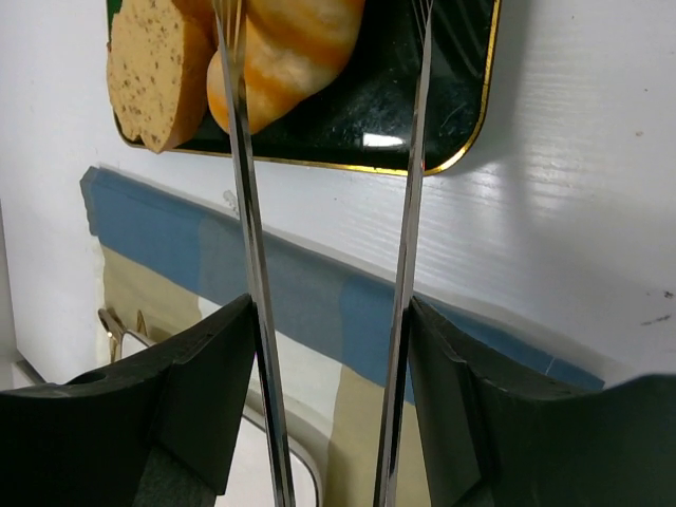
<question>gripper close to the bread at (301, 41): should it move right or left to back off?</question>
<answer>right</answer>
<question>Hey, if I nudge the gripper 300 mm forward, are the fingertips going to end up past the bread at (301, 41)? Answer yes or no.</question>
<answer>Yes.</answer>
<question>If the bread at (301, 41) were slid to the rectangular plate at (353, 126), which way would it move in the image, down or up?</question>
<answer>down</answer>
